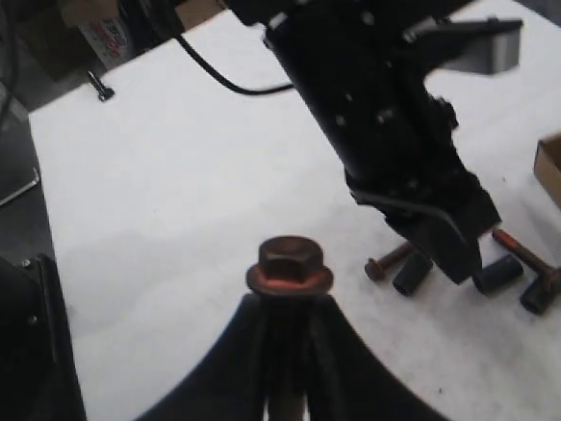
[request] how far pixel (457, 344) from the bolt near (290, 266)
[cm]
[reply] 29.0 centimeters
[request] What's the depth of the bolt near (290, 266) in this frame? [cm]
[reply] 10.8 centimeters
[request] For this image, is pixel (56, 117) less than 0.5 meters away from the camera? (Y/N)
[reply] N
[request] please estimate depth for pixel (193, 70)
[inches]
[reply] 25.1 inches
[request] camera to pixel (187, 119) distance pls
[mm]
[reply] 585 millimeters
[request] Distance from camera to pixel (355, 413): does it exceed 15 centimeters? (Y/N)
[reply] N
